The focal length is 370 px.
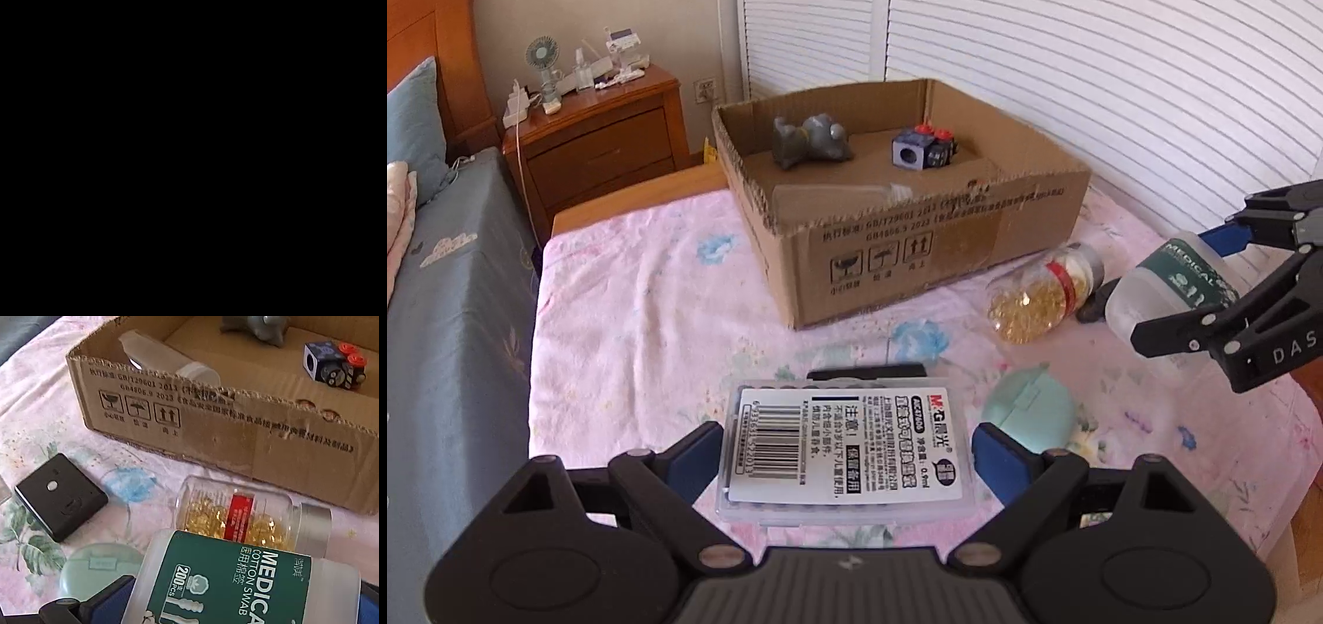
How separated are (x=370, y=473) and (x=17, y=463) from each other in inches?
10.94

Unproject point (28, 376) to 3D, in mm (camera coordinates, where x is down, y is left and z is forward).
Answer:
(-106, 184, 386)

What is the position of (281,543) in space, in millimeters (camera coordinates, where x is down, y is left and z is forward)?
(42, -52, 205)

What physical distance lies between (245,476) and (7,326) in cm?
65.1

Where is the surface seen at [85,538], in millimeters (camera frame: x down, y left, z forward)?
(46, 74, 251)

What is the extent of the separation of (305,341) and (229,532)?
0.28 m

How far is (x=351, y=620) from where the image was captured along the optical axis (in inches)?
4.08

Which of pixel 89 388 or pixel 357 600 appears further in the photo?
pixel 89 388

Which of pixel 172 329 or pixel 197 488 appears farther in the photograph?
pixel 172 329

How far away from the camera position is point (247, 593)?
0.11 m

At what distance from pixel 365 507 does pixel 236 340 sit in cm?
23.4

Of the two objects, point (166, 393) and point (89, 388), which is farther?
point (89, 388)

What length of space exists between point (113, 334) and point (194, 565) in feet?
0.81

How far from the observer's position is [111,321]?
297 millimetres

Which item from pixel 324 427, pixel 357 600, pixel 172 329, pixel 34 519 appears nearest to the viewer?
pixel 357 600

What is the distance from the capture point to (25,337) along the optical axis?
0.64m

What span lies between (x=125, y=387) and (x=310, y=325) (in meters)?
0.26

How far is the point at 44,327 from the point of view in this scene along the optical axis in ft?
2.25

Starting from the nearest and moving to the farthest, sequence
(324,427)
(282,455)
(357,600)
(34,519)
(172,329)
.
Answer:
(357,600) → (324,427) → (282,455) → (34,519) → (172,329)

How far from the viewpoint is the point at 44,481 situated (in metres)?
0.28

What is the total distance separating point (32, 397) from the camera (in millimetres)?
357

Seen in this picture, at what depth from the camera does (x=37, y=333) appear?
2.190ft

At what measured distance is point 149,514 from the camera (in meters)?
0.26
